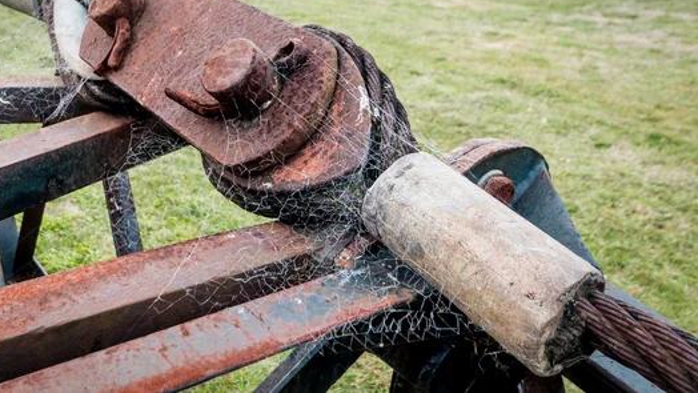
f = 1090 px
- Seen from the camera, which is farther off, the white painted cylinder at pixel (482, 260) or the large steel bolt at pixel (116, 19)?
= large steel bolt
- For this image, determine the depth of the bolt head at pixel (240, 77). Report lengths in m.
= 0.751
- please estimate depth for the rusted metal plate at pixel (184, 57)
Report lengths in m.
= 0.859
- Depth of pixel (360, 291) from the viewer in m?
= 0.708
- Depth to pixel (108, 55), please. Report lengths in m.
= 0.901
- What is the depth value of pixel (129, 316) in m?
= 0.708
- I need to know: is pixel (582, 277) over 2 m from the camera? Answer yes or no.
= no
